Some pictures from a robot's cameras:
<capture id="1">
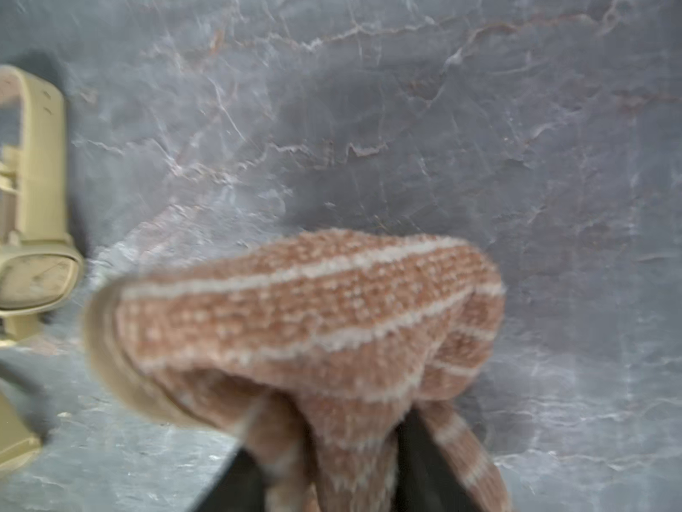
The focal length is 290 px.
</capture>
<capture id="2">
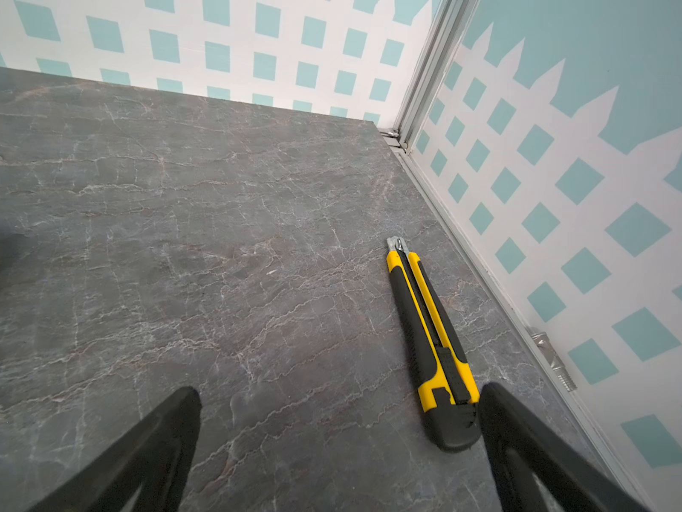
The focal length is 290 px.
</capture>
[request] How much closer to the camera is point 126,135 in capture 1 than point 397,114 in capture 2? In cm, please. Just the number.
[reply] 36.3
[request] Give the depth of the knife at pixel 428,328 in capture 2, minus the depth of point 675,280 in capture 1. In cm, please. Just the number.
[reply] 11.5
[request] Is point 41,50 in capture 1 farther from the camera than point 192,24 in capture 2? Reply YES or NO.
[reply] NO.
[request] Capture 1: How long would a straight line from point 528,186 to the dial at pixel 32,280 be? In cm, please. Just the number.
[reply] 22.3
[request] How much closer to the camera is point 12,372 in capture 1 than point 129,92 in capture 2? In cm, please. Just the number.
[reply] 17.5
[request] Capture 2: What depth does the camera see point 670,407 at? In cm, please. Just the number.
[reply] 22.4
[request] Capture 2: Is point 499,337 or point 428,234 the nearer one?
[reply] point 499,337
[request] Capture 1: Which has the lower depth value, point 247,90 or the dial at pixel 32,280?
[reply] point 247,90
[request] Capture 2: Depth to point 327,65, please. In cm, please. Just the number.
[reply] 41.4
